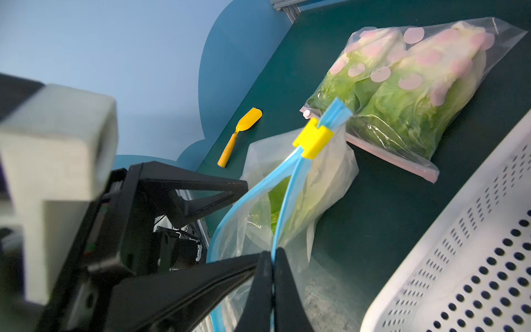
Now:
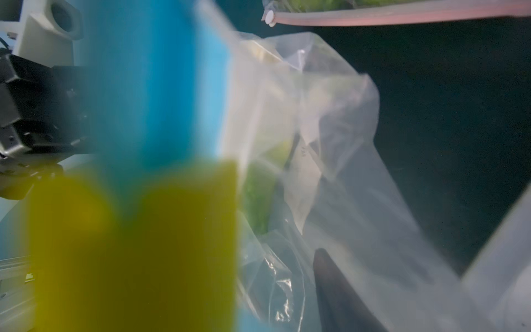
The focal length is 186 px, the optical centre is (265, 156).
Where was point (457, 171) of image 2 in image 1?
[397, 246]
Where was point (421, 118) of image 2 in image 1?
[384, 210]
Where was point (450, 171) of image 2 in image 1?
[394, 245]
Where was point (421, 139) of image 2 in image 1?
[382, 222]
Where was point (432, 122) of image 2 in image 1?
[389, 214]
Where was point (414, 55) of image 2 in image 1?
[386, 173]
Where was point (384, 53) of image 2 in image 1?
[371, 165]
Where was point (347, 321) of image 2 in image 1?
on the gripper
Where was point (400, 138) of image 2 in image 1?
[371, 217]
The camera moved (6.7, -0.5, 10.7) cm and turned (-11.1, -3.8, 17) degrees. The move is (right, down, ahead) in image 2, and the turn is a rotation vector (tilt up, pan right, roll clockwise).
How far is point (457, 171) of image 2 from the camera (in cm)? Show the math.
In image 1: (397, 246)
Lens distortion: small
Corrected for the turn = (397, 246) rotated by (11.1, 3.8, -17) degrees = (424, 166)
Disparity in x = 424 - 457 = -33 px
Pixels from centre = 424 - 265 = 159 px
Depth = (focal length * move right - pixels from centre * move ahead) / disparity = (186 * 6.7 - 159 * 10.7) / (-33) = (1246.2 - 1701.3) / (-33) = -455.1 / (-33) = 13.8 cm
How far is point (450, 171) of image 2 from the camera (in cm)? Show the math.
In image 1: (394, 245)
Lens distortion: small
Corrected for the turn = (394, 245) rotated by (11.1, 3.8, -17) degrees = (421, 166)
Disparity in x = 421 - 450 = -29 px
Pixels from centre = 421 - 265 = 156 px
Depth = (focal length * move right - pixels from centre * move ahead) / disparity = (186 * 6.7 - 156 * 10.7) / (-29) = (1246.2 - 1669.2) / (-29) = -423 / (-29) = 14.6 cm
